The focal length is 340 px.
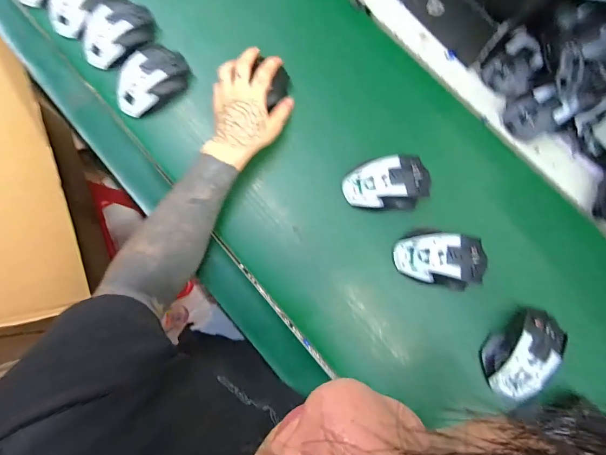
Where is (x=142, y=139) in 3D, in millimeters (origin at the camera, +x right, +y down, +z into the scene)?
(-244, -135, 515)

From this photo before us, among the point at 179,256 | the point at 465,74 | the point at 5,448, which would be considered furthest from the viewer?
the point at 465,74

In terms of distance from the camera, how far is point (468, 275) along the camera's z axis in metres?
0.43

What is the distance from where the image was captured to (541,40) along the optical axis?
0.47m

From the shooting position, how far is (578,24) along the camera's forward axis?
47.3 centimetres

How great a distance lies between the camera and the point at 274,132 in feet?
1.53

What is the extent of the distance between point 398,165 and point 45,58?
1.795 ft

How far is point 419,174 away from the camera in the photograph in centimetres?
46.0

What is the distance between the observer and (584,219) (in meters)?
0.47

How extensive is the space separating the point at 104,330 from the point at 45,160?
366 mm

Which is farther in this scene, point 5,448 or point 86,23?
point 86,23

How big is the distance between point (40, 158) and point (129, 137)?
151 millimetres

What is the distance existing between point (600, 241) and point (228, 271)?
0.52 metres

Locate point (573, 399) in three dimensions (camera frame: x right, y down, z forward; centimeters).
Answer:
(33.3, 21.1, 41.7)

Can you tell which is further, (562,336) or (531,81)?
(531,81)

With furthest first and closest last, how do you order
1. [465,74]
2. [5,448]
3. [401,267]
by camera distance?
[465,74] → [401,267] → [5,448]

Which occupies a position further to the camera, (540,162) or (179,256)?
(540,162)

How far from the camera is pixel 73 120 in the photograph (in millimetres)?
477

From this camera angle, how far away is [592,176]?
473 mm

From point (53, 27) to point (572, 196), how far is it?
31.97 inches

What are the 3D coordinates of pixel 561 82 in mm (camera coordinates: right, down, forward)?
(348, -194, 455)

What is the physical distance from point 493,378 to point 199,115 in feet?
1.84

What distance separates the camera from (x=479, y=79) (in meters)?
0.50
